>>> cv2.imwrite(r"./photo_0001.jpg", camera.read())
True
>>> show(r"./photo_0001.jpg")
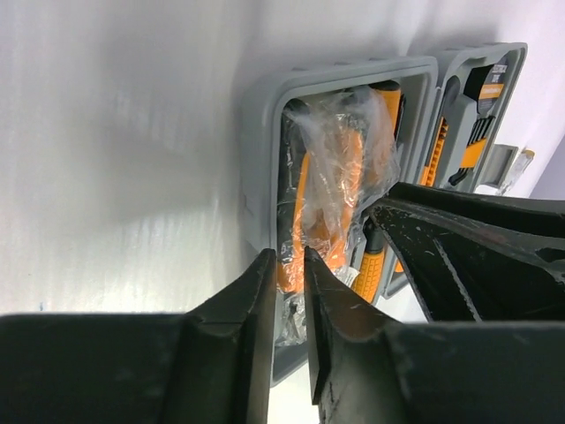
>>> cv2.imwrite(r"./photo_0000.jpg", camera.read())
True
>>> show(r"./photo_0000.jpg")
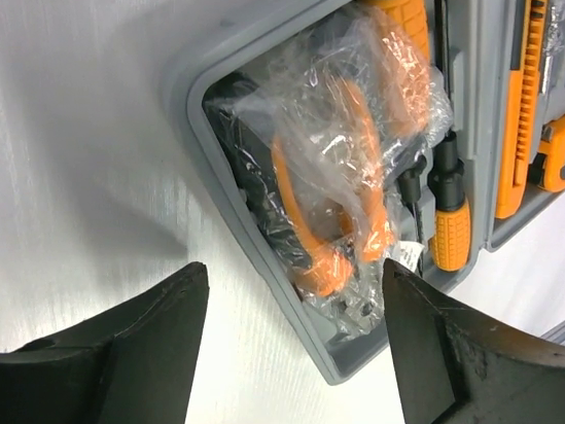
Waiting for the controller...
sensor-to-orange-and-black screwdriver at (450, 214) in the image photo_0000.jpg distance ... 20 centimeters
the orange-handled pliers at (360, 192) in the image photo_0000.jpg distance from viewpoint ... 15 centimeters
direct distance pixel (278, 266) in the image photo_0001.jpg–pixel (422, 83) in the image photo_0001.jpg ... 13 centimeters
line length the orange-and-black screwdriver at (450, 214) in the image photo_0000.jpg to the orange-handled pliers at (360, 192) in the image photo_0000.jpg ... 8 centimeters
